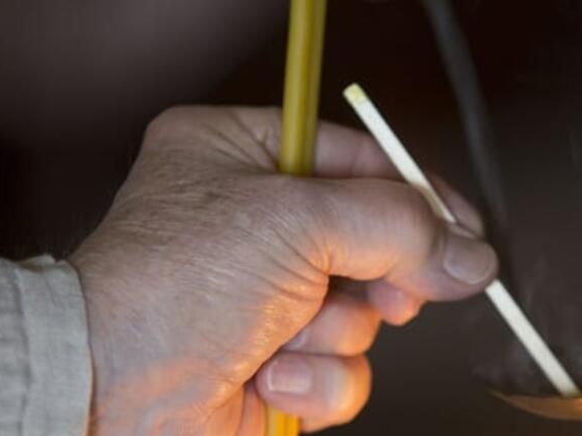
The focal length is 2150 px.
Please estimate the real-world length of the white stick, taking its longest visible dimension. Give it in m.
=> 0.105 m
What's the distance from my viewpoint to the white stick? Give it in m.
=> 0.611 m
